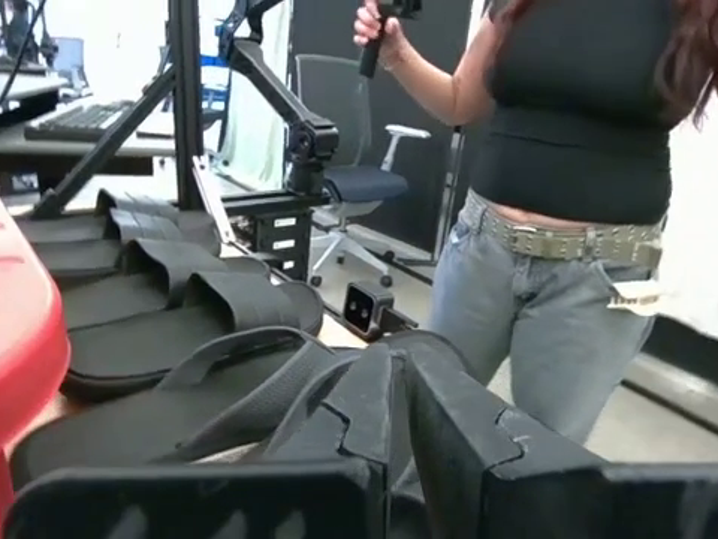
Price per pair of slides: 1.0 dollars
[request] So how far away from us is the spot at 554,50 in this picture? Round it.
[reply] Approximately 67 cm
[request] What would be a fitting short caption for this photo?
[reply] Black sandals in a workspace
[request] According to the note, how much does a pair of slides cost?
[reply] A pair of slides costs 1.0 dollars.
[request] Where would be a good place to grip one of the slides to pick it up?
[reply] By its upper strap
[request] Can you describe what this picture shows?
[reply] A gripper reaches toward a row of black footwear on a table while a person in a black top and jeans stands nearby in an office-like workspace.
